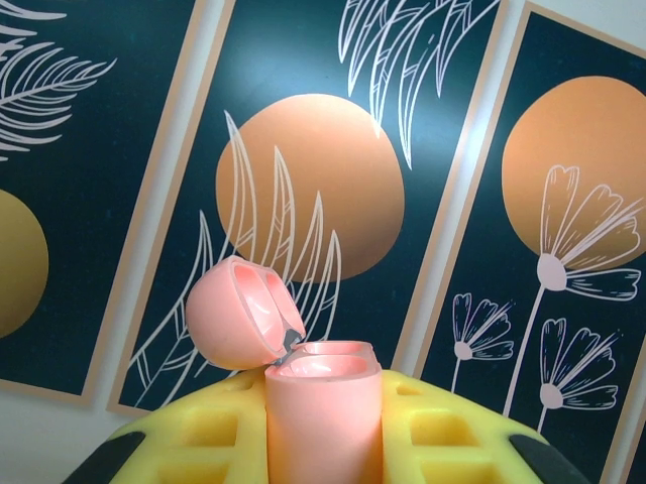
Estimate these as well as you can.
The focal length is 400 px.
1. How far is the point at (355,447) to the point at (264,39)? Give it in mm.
Approximately 488 mm
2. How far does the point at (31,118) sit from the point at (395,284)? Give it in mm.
Approximately 458 mm
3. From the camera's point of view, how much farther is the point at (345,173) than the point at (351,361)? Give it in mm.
Approximately 402 mm
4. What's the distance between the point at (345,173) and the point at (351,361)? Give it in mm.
Approximately 417 mm
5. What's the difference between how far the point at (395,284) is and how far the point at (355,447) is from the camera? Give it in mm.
Approximately 439 mm
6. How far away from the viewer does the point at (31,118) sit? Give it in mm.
Approximately 434 mm
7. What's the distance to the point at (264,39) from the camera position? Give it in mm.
Approximately 463 mm
